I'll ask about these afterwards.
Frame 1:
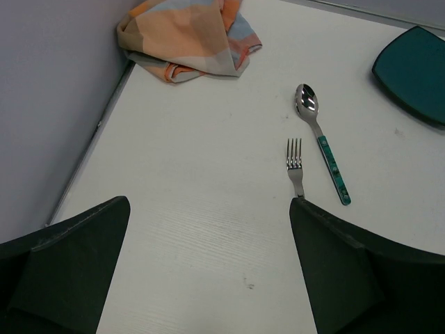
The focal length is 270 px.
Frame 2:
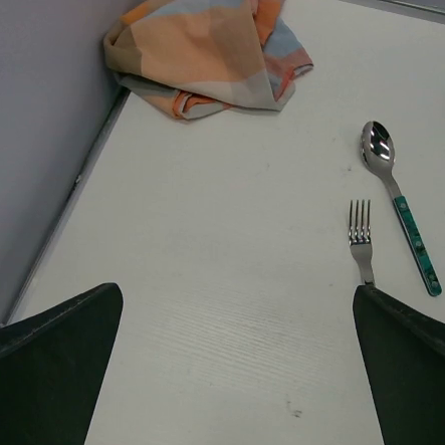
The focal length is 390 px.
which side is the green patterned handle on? Right
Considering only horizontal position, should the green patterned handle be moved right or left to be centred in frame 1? Left
